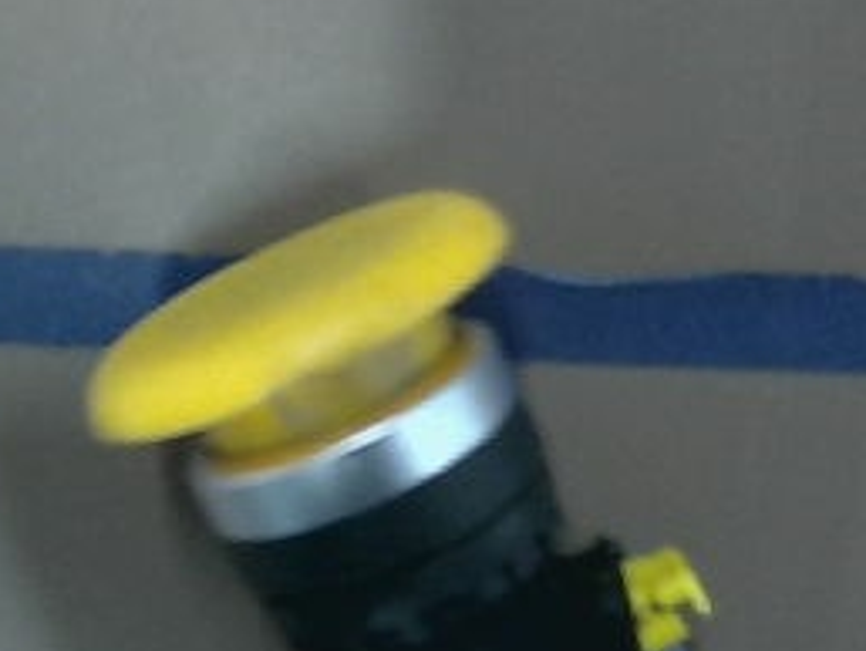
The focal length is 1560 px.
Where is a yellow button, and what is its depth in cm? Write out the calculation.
Location: (345, 301)
Edges: (93, 427), (506, 237)
Size in pixels = √((506 - 93)² + (427 - 237)²) = 455 px
Actual size ≈ 3.8 cm
Distance = focal length × actual size / size in pixels = 1560 × 3.8 / 455 = 13.0 cm
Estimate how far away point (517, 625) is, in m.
0.13
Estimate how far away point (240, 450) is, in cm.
12.8
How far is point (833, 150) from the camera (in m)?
0.15
